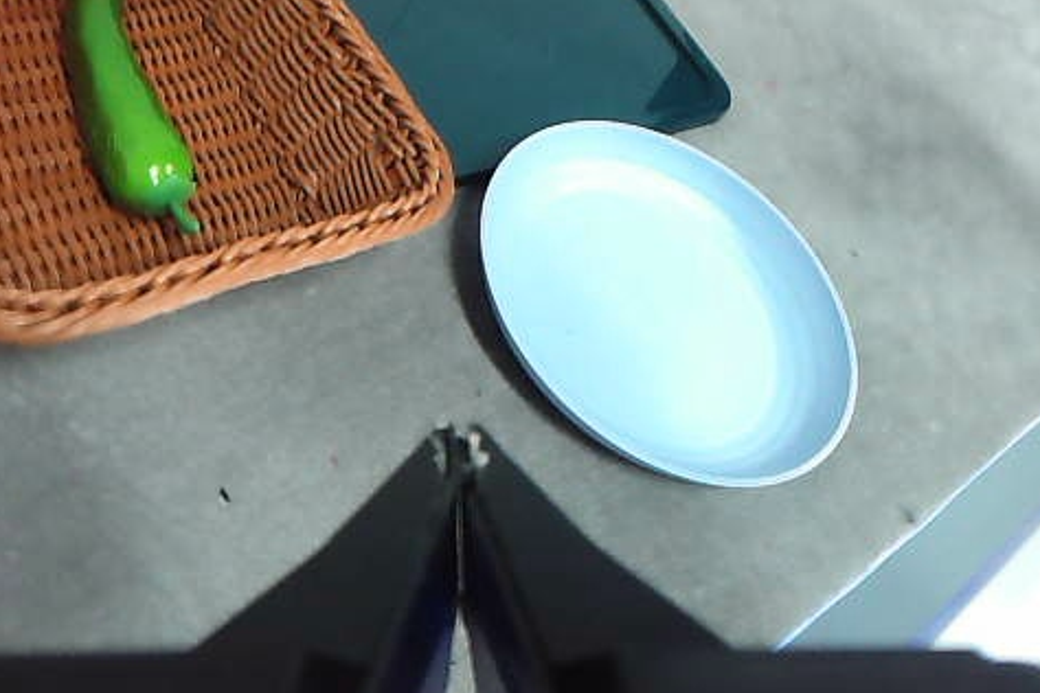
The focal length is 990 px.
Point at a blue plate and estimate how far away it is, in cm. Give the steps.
Location: (670, 310)
Edges: (511, 151), (819, 459)
Apparent size = sqrt((819 - 511)^2 + (459 - 151)^2) = 436 px
Real size: about 19.6 cm
Depth = focal length * real size / apparent size = 990 * 19.6 / 436 = 44.5 cm
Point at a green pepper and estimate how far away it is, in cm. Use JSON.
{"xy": [143, 163], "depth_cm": 36.5}
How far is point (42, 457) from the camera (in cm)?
33.4
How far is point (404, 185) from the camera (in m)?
0.399
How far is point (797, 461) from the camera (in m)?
0.433
